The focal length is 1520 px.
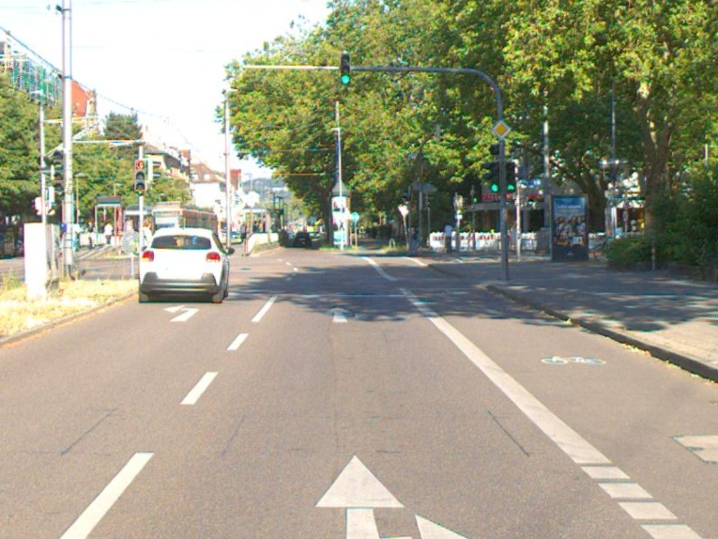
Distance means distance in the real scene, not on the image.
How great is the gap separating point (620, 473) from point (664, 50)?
49799 mm

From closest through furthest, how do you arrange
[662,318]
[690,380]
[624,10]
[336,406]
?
[336,406] → [690,380] → [662,318] → [624,10]

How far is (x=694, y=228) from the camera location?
36.6m

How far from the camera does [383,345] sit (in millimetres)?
21911

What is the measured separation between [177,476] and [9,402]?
481 cm

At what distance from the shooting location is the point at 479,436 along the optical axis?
39.5ft

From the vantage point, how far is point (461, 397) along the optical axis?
14953 mm

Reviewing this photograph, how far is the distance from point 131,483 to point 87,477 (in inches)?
17.0

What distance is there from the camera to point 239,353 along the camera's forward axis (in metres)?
20.1

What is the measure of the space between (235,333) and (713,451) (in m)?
13.7

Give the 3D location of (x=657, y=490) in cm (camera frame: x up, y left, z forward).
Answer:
(-132, -188, 947)

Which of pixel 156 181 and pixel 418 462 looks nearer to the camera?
pixel 418 462

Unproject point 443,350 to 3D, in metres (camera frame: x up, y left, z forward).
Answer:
(-1.07, -1.17, 20.92)

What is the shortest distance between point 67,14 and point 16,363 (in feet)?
79.1

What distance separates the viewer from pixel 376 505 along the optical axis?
9003mm

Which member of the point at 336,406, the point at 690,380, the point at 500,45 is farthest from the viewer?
the point at 500,45

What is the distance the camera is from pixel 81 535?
8060 mm

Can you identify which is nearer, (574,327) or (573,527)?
(573,527)

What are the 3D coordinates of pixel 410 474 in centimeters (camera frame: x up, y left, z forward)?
(-131, -35, 1021)

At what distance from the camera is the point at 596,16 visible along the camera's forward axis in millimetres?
60817

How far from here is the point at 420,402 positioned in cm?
1460

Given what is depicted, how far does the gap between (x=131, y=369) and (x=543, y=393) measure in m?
5.26

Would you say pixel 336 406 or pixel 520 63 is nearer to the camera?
pixel 336 406
